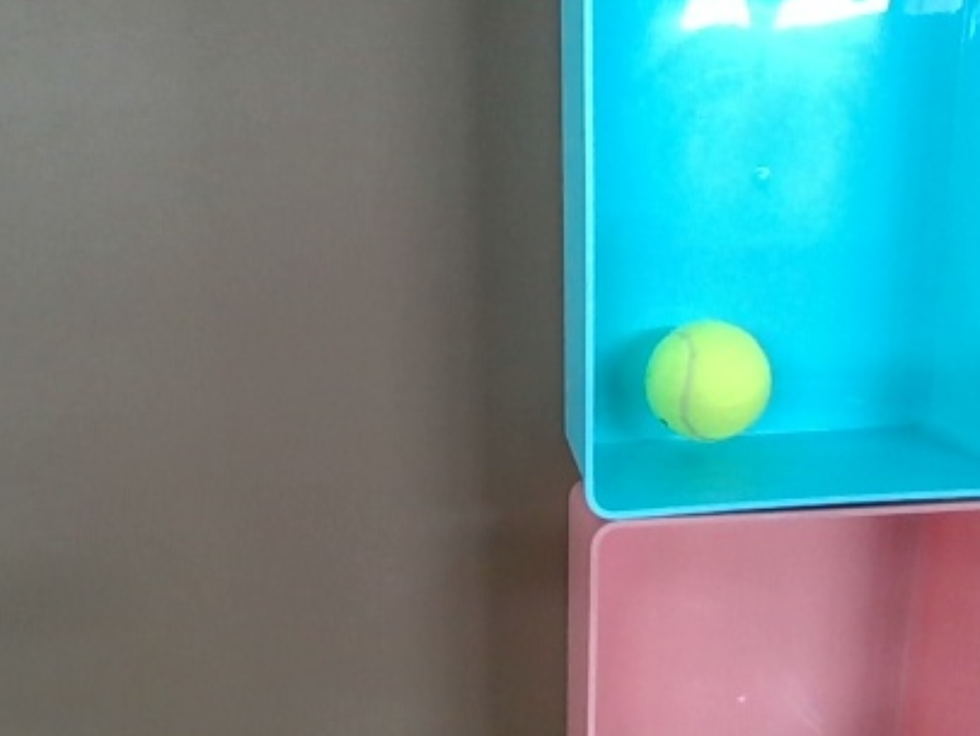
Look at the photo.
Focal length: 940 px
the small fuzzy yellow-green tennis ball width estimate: 64 millimetres
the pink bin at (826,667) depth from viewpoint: 601 millimetres
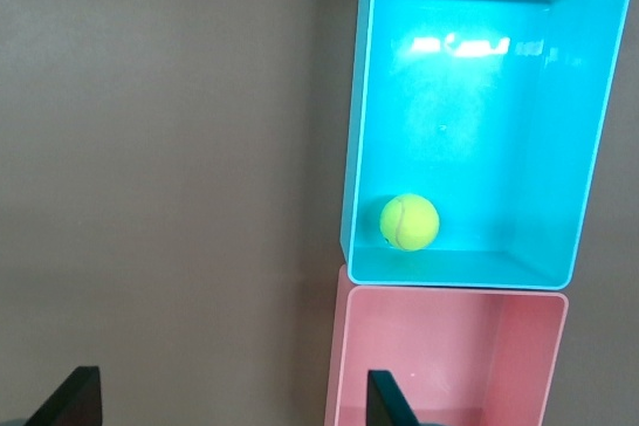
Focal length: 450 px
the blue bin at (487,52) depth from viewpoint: 519 millimetres
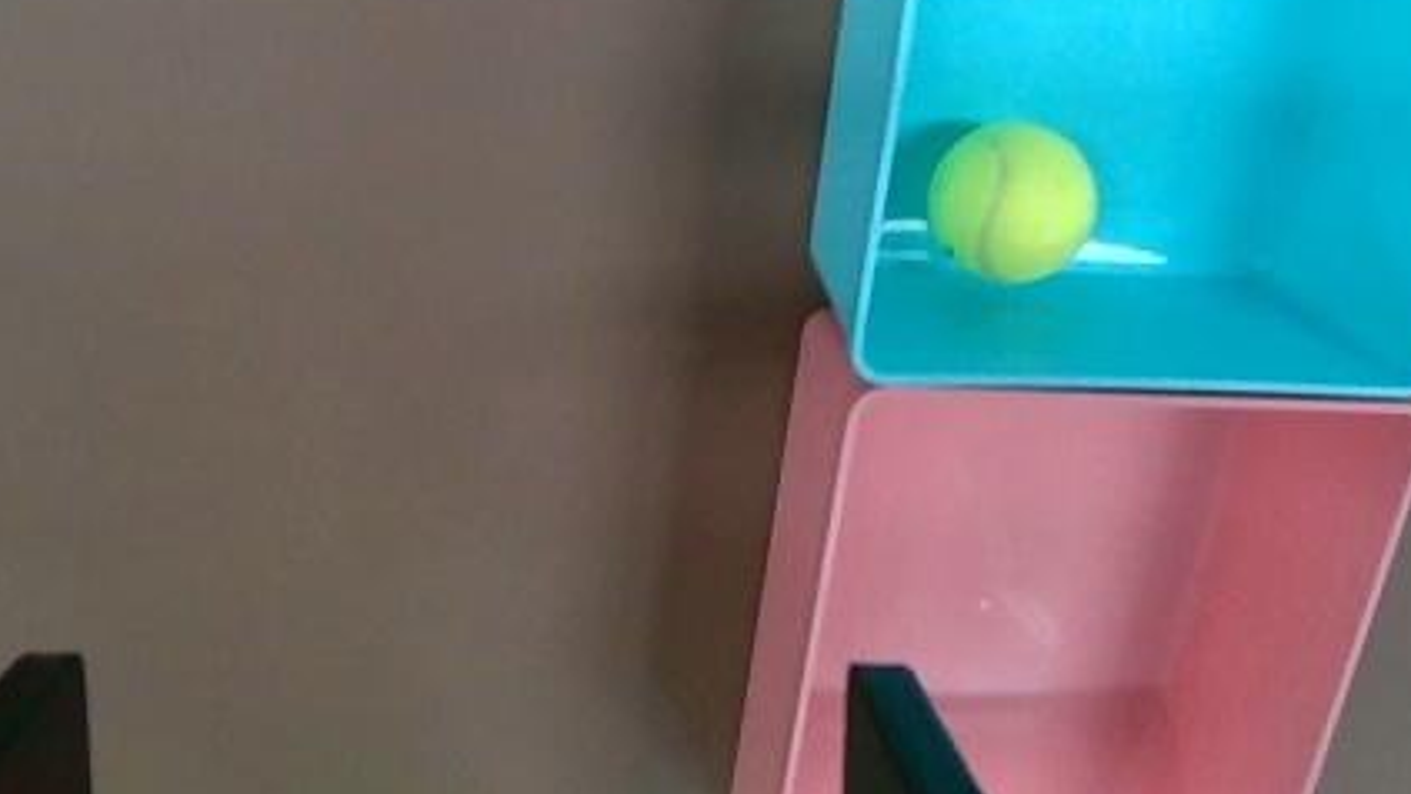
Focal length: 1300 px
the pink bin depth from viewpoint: 642 millimetres
